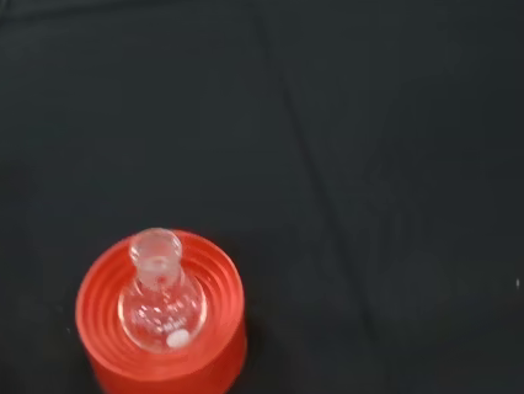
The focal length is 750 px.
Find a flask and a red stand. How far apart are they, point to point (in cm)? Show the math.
Flask: at (159, 301), depth ≈ 40.6 cm
Red stand: at (169, 383), depth ≈ 39.2 cm
Offset in the image plane ≈ 4.0 cm
Depth offset = 40.6 - 39.2 = 1.4 cm
Distance = sqrt(offset in the image plane^2 + depth offset^2) = sqrt(4.0^2 + 1.4^2) = 4.2 cm
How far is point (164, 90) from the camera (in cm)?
61.2
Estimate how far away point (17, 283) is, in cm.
49.2
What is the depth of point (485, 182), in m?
0.53
